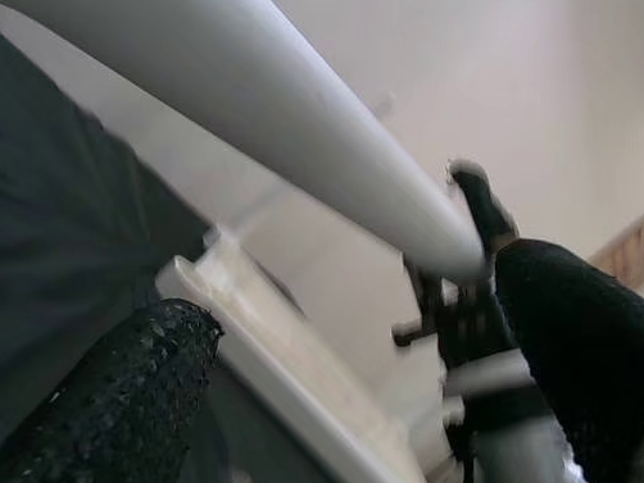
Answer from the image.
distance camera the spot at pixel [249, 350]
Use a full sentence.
The z-distance from the camera to the spot at pixel [249, 350] is 575 mm.
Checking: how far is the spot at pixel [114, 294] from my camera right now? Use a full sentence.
Measured from the camera, the spot at pixel [114, 294] is 464 mm away.
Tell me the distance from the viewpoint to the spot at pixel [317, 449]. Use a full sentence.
The picture puts the spot at pixel [317, 449] at a depth of 603 mm.
